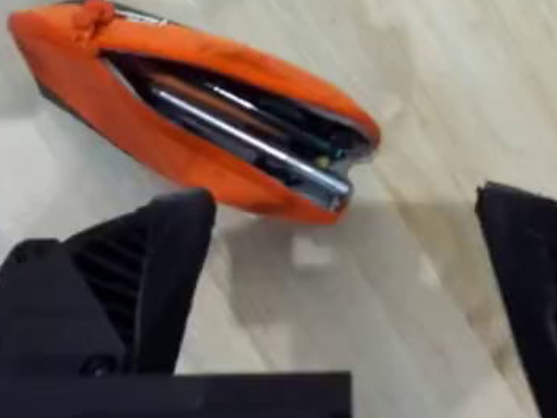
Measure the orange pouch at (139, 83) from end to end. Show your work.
Actual span ≈ 22.0 cm
Endpoints: (8, 27), (346, 172)
Span in pixels = √((346 - 8)² + (172 - 27)²) = 368 px
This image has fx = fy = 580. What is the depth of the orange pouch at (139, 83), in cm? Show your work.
Depth = focal length × actual span / span in pixels = 580 × 22.0 / 368 = 34.7 cm
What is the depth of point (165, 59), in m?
0.331
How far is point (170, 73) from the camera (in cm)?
35.6
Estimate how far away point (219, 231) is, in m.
0.403
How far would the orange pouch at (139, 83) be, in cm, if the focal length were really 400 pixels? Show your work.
Depth = focal length × actual span / span in pixels = 400 × 22.0 / 368 = 23.9 cm
